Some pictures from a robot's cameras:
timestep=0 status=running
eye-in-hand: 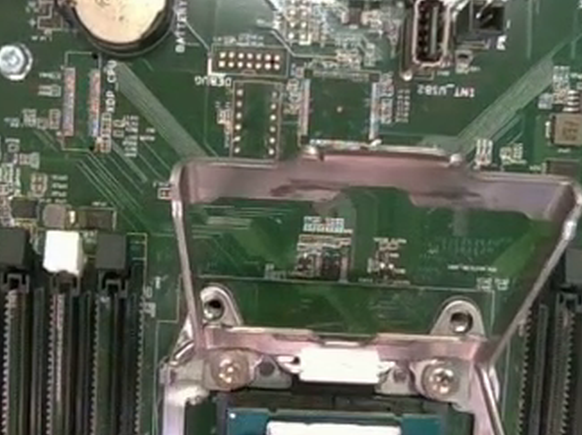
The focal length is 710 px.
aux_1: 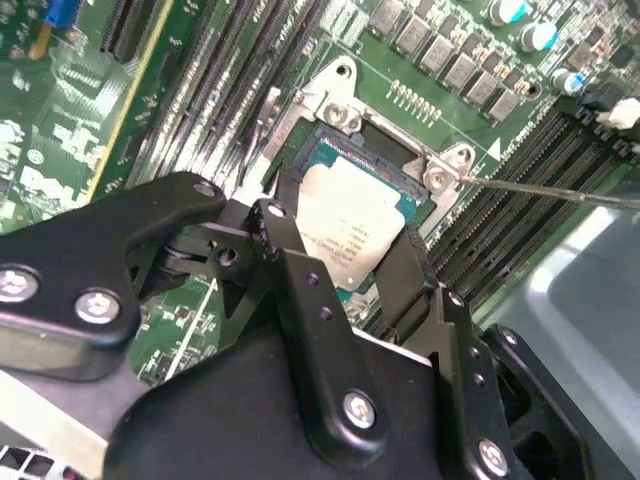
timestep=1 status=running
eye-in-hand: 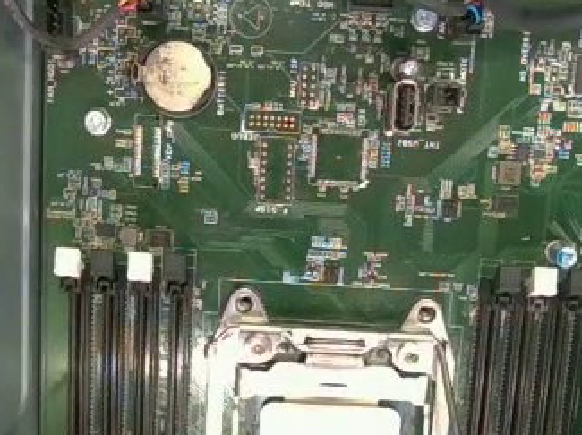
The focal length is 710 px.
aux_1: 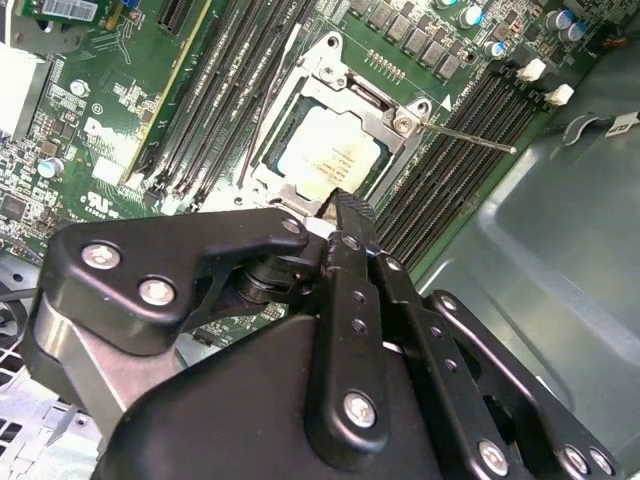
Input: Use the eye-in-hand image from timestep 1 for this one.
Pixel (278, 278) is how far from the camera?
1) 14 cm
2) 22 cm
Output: 2
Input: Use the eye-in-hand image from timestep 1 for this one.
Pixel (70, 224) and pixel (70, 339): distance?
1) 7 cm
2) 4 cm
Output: 2
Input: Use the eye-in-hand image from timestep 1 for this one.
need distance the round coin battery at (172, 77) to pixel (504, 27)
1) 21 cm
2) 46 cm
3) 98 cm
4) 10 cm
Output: 4
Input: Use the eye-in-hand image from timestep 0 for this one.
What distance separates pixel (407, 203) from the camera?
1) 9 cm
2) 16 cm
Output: 2
